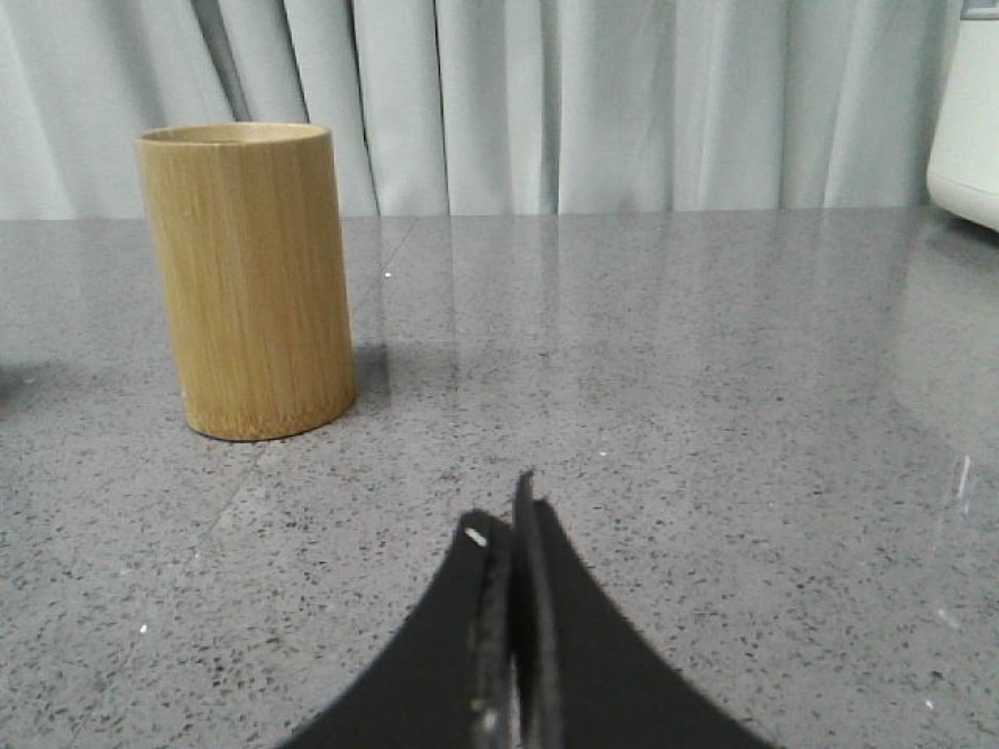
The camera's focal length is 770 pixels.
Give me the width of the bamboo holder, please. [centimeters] 7.5
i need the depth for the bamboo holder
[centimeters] 30.5
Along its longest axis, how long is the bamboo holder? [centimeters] 15.1
